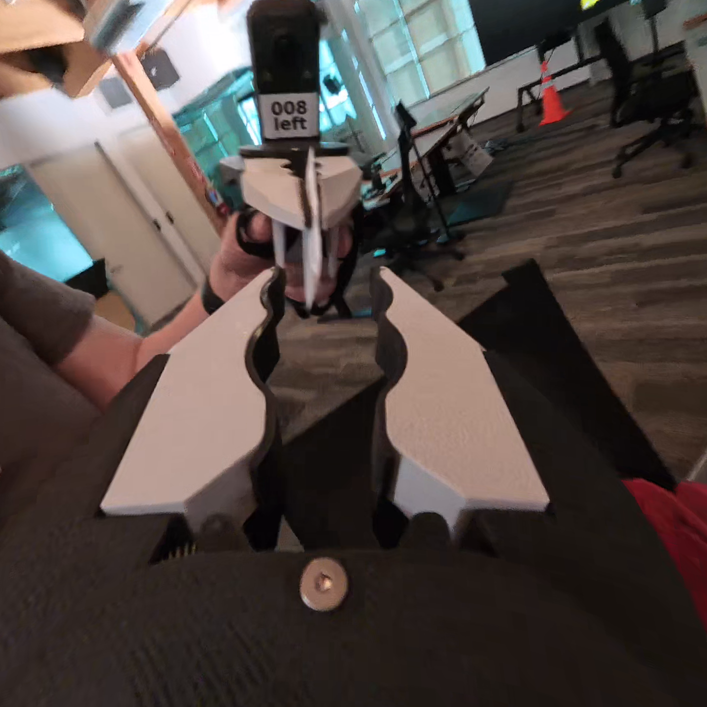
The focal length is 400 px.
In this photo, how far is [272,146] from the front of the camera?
0.844ft

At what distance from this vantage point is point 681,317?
5.580 feet

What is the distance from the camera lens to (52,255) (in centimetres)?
458.9

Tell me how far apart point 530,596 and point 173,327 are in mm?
379

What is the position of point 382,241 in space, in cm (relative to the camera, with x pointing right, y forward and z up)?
(18.5, 271.4, 79.3)

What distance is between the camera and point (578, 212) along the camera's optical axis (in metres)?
2.759

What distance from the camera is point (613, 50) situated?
2.558 m

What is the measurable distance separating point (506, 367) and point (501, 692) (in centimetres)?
5.9

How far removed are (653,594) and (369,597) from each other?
0.038 m

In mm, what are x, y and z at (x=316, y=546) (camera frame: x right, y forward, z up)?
(-47, 504, -220)

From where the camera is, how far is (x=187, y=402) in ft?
0.265

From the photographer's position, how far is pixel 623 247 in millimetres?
2221

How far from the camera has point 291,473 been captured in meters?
0.483

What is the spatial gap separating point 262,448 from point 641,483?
2.059 feet

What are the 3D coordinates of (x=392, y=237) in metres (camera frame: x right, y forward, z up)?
(0.248, 2.646, 0.800)

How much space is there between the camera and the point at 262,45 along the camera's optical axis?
0.728 ft
